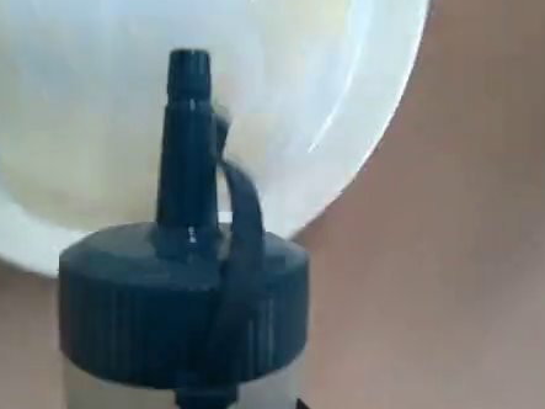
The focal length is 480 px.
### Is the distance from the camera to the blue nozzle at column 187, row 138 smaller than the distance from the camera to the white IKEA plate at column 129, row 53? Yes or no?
yes

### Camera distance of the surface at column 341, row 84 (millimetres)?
188

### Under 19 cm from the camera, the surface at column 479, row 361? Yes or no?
no

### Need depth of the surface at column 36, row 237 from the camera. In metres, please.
0.149

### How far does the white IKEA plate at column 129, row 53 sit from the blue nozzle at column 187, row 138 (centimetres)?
7.4

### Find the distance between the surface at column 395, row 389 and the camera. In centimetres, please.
31.3

